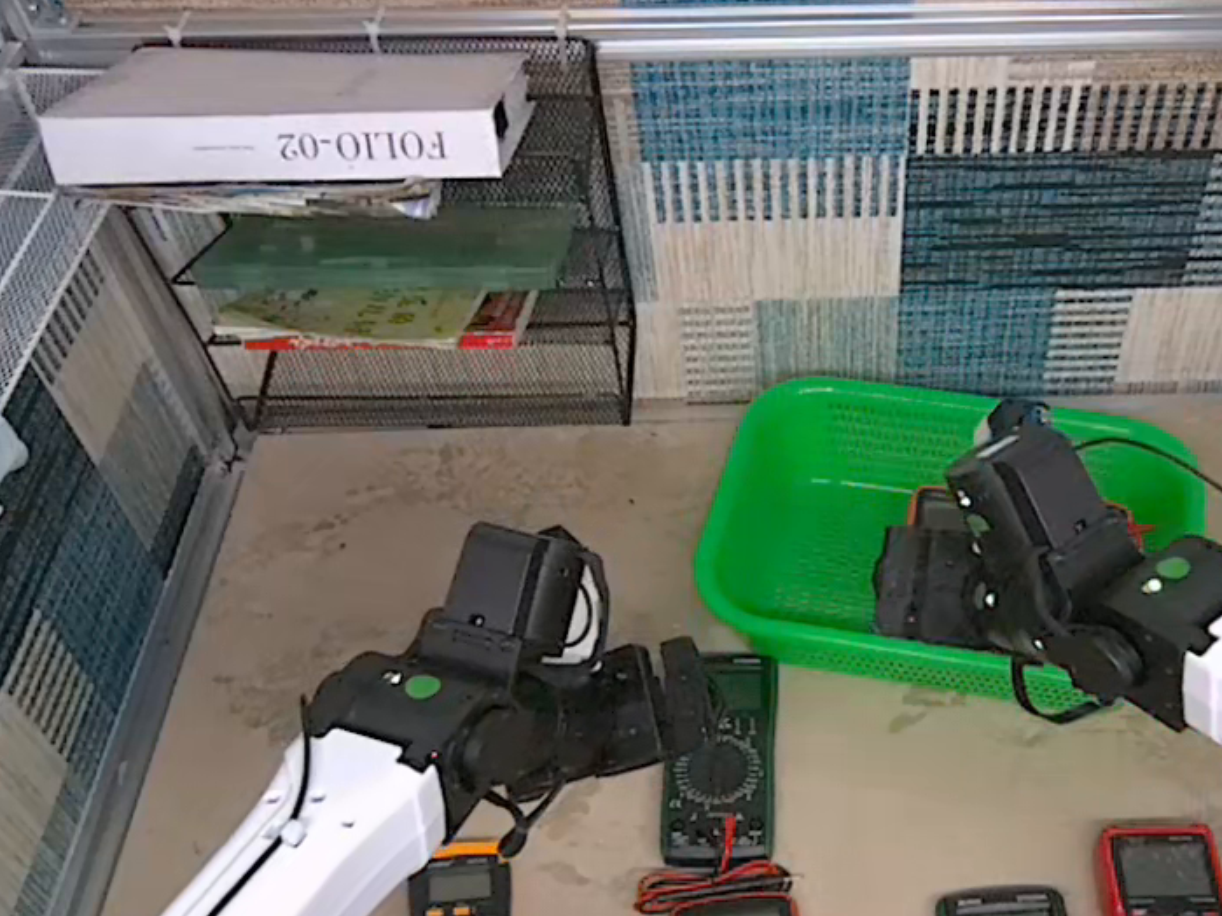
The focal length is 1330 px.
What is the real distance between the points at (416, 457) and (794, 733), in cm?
45.5
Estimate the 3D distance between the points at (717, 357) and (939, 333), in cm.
20.6
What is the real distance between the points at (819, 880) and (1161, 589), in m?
0.43
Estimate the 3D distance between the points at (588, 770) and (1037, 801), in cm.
38.5
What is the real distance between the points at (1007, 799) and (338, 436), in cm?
70.6
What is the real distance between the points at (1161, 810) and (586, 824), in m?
0.42
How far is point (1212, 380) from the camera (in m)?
1.26
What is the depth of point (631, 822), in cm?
96.4
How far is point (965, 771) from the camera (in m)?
0.98
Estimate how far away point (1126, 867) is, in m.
0.89
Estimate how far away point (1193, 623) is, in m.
0.59
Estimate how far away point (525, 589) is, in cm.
64.3
